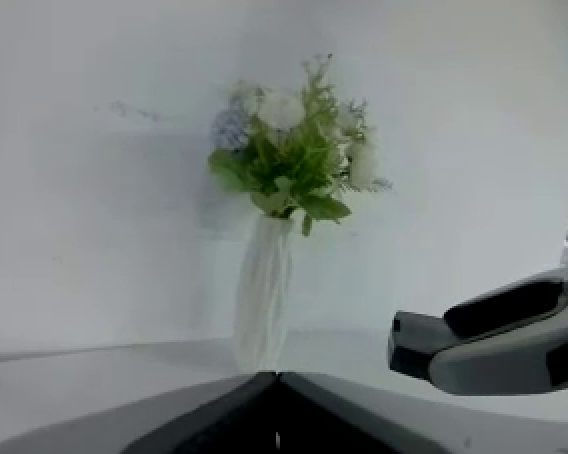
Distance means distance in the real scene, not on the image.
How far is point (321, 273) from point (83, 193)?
379 millimetres

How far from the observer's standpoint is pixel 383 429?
66mm

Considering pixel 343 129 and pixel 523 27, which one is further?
pixel 523 27

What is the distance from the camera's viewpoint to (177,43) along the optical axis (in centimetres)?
33.3

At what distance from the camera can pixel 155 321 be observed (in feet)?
1.287

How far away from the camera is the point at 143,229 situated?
36.3 centimetres

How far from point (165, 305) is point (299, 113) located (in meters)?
0.309

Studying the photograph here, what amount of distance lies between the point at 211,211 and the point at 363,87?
0.322 m

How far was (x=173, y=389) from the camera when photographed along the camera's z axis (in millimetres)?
318

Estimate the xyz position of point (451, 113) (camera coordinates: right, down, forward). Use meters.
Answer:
(0.362, -0.248, 0.586)

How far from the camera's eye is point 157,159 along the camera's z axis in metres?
0.354

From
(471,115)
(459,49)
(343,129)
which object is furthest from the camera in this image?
(471,115)

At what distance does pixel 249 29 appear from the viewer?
369 mm

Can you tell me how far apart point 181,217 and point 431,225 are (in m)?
0.515

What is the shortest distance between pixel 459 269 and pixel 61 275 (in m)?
0.834

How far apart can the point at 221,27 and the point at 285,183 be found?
9.65 inches

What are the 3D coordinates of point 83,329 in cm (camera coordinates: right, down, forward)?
(-26.9, 13.7, 34.6)

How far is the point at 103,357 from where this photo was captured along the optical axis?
33.9 centimetres

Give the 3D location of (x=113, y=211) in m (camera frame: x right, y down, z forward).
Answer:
(-0.211, -0.020, 0.341)

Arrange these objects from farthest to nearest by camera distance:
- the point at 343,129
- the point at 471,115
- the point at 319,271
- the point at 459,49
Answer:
the point at 471,115 → the point at 459,49 → the point at 319,271 → the point at 343,129

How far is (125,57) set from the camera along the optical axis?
30.9 cm

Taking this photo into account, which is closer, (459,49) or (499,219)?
(459,49)

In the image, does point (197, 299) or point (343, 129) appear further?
point (197, 299)
